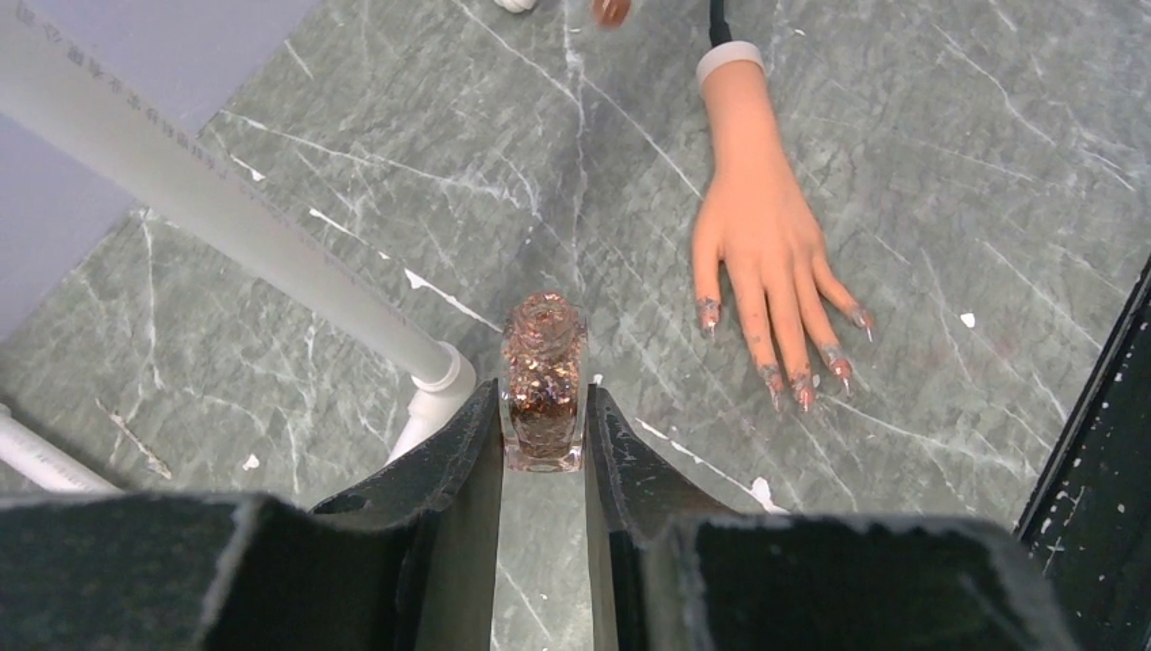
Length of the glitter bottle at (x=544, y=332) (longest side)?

45 millimeters

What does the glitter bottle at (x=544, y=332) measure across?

19 millimeters

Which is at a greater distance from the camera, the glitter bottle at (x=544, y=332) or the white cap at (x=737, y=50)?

the white cap

